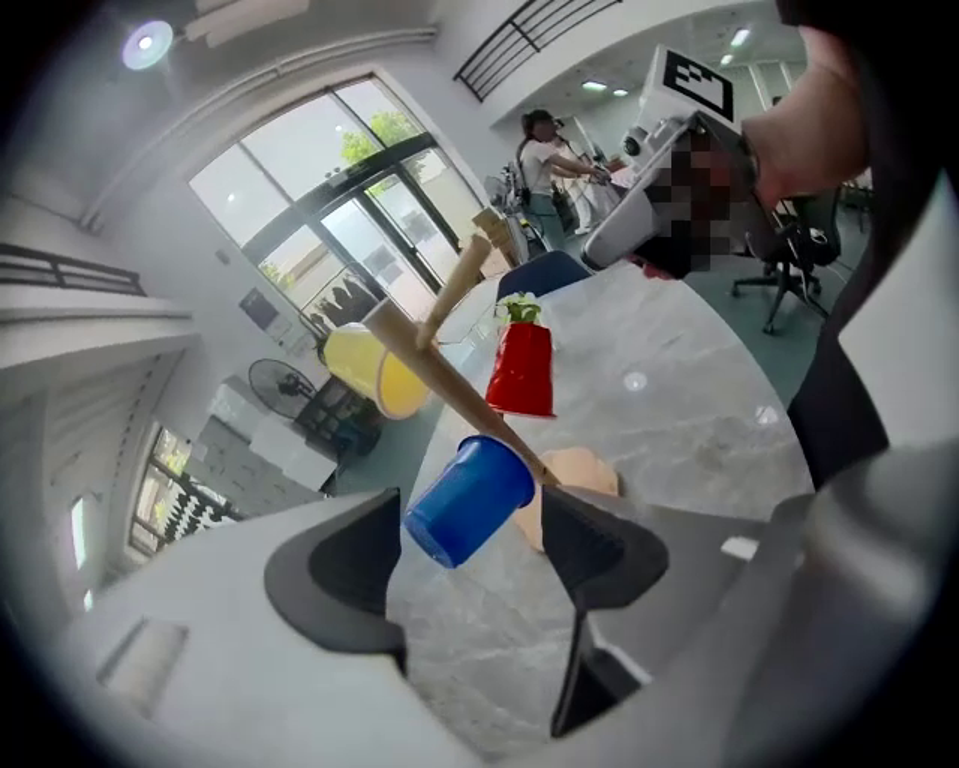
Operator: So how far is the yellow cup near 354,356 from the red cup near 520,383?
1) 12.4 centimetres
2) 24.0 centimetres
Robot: 1)
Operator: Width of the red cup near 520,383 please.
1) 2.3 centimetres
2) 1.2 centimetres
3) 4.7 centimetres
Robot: 3)
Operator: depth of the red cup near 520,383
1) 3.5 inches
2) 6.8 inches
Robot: 2)
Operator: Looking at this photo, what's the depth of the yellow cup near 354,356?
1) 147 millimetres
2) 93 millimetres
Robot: 1)
